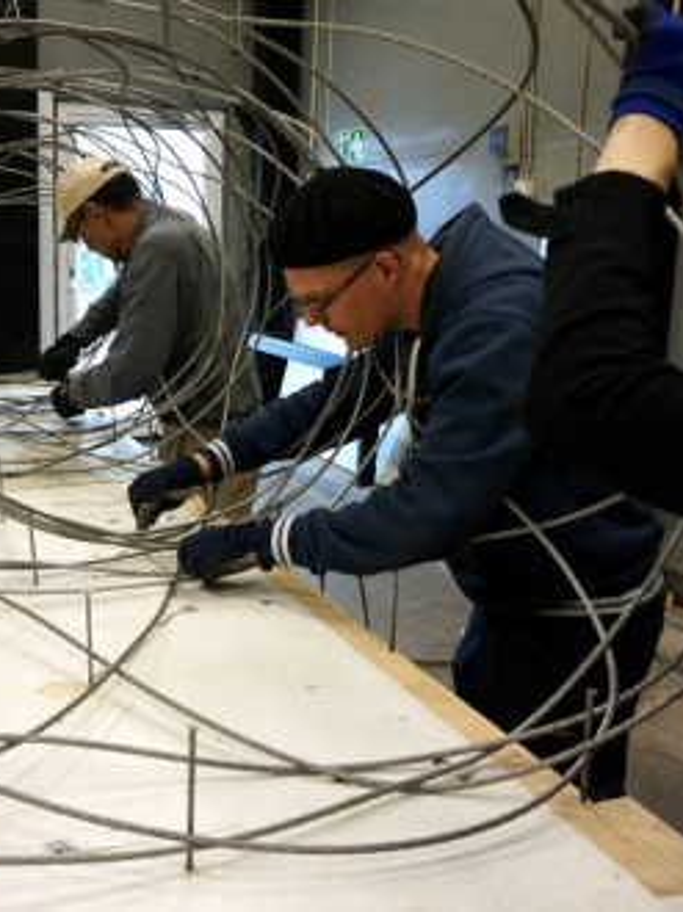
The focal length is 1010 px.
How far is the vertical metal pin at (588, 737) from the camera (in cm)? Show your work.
Opposite edges: (592, 688), (584, 798)
Physical size ≈ 9.4 cm
Apparent size = √((592 - 584)² + (798 - 688)²) = 110 px
Distance from the camera = focal length × physical size / apparent size = 1010 × 9.4 / 110 = 86.3 cm
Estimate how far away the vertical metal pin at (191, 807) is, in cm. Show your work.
Opposite edges: (193, 725), (190, 873)
Physical size ≈ 11.2 cm
Apparent size = √((193 - 190)² + (873 - 725)²) = 148 px
Distance from the camera = focal length × physical size / apparent size = 1010 × 11.2 / 148 = 76.4 cm
